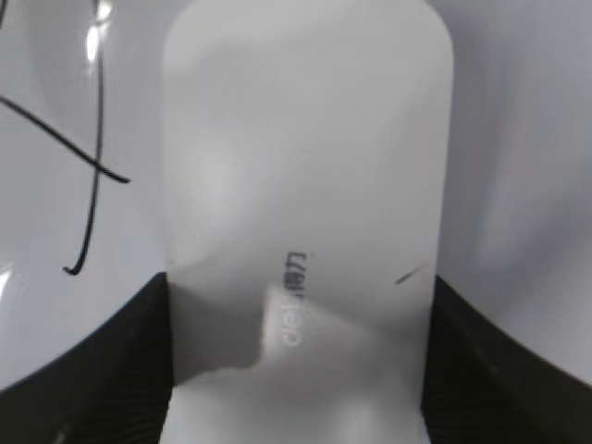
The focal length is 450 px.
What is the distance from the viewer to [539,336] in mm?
133

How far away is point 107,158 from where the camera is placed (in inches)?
5.13

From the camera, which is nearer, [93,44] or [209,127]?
[209,127]

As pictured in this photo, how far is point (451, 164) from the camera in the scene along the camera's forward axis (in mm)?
122

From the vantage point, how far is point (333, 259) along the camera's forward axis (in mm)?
95

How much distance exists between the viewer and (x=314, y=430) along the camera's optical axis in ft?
0.34

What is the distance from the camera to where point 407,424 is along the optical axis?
10.6 cm

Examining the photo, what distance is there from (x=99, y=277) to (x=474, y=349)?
0.11 metres

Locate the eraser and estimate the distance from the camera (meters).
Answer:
(300, 222), 0.094 meters

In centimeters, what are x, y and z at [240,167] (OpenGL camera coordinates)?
(-1.2, 0.8, -9.3)

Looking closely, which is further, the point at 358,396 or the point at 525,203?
the point at 525,203

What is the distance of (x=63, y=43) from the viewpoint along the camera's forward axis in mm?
123

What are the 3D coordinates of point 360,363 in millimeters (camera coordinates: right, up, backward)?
(14, -35, -101)

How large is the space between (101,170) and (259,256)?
6.3 cm

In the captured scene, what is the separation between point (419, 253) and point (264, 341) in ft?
0.13

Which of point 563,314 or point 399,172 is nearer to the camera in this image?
point 399,172

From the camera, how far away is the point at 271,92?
0.295 feet

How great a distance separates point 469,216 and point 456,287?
0.02 metres
